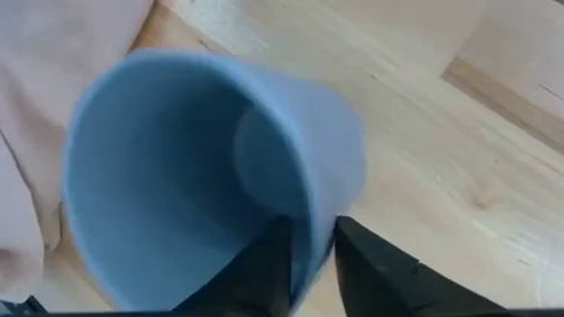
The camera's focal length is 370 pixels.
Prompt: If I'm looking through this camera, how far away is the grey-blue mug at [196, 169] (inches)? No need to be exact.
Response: About 6in.

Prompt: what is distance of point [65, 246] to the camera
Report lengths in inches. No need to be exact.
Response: About 11in.

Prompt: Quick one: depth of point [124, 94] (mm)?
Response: About 114mm.

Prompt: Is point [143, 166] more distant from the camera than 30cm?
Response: No.

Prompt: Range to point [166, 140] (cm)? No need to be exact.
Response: About 14cm.

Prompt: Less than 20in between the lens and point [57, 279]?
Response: Yes.

